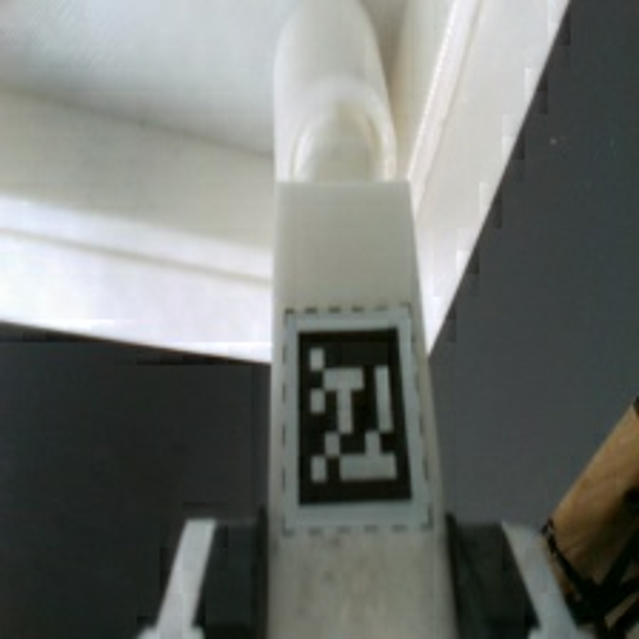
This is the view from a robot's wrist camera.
(1) What's the 3D distance the surface at (506, 372) to the surface at (38, 249)?
Solution: about 193 mm
(2) Determine whether the surface at (92, 121) is positioned at a distance of less than 300 mm from the camera. Answer yes or no.
Solution: yes
(3) Does the surface at (38, 249) fall at a range of less than 60 mm from the camera? Answer yes or no.
Solution: no
(4) In this picture, how far from the camera is the surface at (121, 221)?
Solution: about 125 mm
